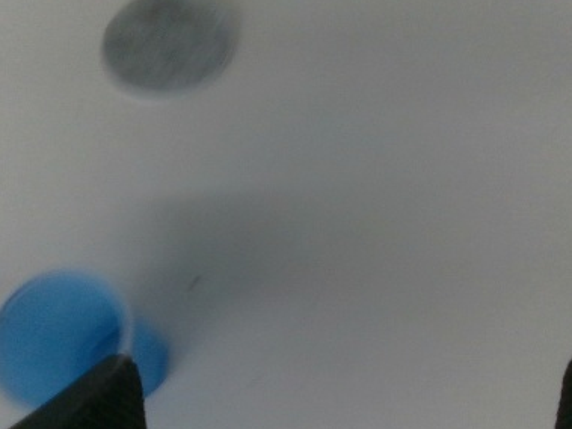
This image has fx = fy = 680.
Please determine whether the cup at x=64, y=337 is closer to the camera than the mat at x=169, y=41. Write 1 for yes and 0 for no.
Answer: 1
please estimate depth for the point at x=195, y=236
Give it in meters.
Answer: 0.405m
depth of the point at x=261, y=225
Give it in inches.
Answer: 15.8in
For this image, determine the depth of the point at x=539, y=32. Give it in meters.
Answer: 0.420m
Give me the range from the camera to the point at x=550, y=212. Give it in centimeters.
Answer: 37.2cm
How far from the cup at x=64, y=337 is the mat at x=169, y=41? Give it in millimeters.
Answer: 214mm
